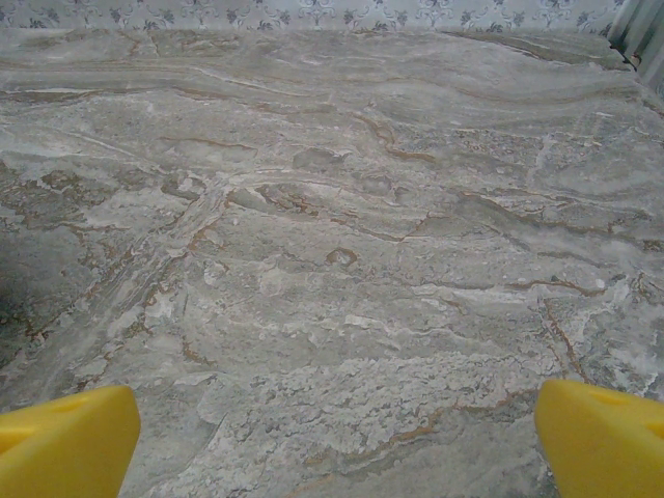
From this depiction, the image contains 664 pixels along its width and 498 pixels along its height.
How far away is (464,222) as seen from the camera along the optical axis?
0.218 meters

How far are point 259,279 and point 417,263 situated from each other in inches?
3.05

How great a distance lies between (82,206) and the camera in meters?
0.225

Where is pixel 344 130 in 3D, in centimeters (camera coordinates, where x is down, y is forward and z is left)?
(-8.0, 27.2, -0.8)

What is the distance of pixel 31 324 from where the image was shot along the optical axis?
17.8cm

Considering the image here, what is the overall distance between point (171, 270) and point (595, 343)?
7.71 inches

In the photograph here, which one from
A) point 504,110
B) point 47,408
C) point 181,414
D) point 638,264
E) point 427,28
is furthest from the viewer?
point 427,28

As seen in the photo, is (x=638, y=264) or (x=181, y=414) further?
(x=638, y=264)

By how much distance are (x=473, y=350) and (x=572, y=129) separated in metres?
0.192

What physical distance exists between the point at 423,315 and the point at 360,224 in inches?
2.42

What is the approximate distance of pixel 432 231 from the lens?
21.4 centimetres

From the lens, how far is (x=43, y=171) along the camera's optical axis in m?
0.244

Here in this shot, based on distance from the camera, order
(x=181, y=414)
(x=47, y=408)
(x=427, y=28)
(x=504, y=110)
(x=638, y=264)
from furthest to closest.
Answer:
1. (x=427, y=28)
2. (x=504, y=110)
3. (x=638, y=264)
4. (x=181, y=414)
5. (x=47, y=408)

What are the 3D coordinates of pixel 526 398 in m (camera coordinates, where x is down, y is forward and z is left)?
(0.059, 0.158, -0.076)

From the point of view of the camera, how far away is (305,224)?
0.217m

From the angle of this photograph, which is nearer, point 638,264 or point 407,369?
point 407,369

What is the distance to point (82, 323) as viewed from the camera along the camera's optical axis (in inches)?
7.05

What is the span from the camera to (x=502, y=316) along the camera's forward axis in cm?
18.2

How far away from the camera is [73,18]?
1.292 ft

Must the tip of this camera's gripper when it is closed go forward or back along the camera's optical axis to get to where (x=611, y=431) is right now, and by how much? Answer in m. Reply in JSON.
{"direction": "back", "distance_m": 0.023}

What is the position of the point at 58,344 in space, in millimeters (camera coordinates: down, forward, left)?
(41, 172, 118)

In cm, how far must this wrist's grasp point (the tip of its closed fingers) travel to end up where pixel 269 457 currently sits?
6.9

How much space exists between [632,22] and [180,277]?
47.1 cm

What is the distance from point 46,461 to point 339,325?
0.406ft

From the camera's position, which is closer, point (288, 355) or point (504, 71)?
point (288, 355)

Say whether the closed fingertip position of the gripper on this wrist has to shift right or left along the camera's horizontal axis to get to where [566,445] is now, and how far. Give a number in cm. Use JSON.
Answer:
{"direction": "right", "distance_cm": 4.7}

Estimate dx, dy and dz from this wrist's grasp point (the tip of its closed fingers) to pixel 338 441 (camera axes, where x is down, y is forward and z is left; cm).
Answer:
(3.5, 5.5, -0.1)
